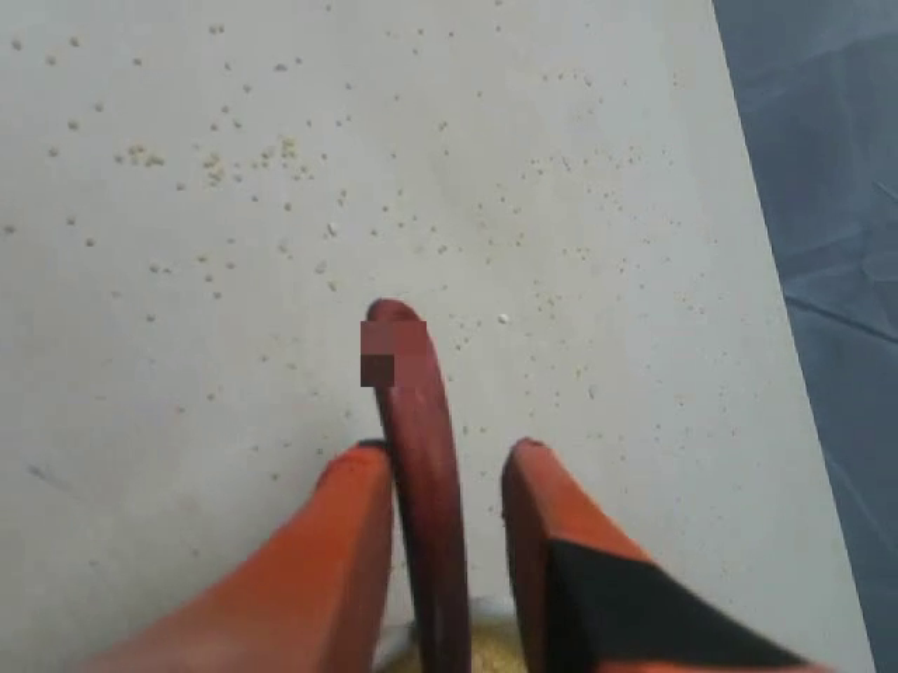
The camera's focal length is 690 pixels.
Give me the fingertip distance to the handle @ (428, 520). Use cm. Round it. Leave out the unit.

1

